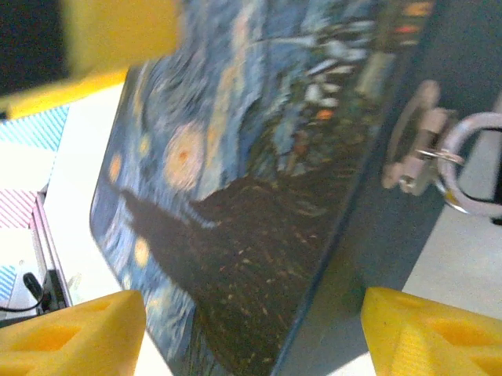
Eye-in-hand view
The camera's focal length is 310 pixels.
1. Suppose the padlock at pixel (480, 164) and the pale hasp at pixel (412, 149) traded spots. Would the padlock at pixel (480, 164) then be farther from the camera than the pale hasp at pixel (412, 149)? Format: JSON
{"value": "no"}
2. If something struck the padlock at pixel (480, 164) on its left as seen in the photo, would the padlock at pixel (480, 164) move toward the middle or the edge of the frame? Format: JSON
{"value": "the edge"}
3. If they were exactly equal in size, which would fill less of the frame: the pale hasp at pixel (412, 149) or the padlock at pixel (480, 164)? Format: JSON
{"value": "the padlock"}
